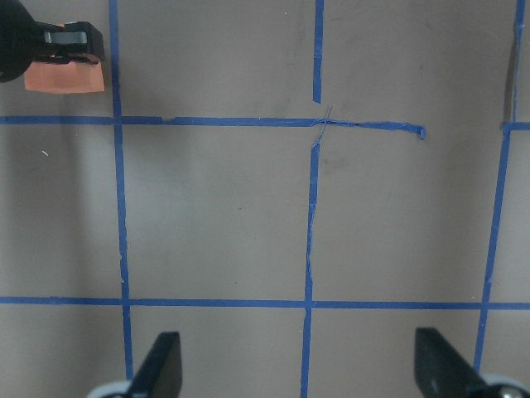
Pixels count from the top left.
Q1. Please give the horizontal and the vertical move that line up the jaws with the orange block at (74, 78). A rough figure will do. Reply in plain English.
A1. 22 centimetres left and 16 centimetres up should do it.

Q2. In the direction the gripper is pointing, how far off is the orange block at (74, 78)? A rough figure will do. Reply in plain English.
A2. Estimated 26 centimetres.

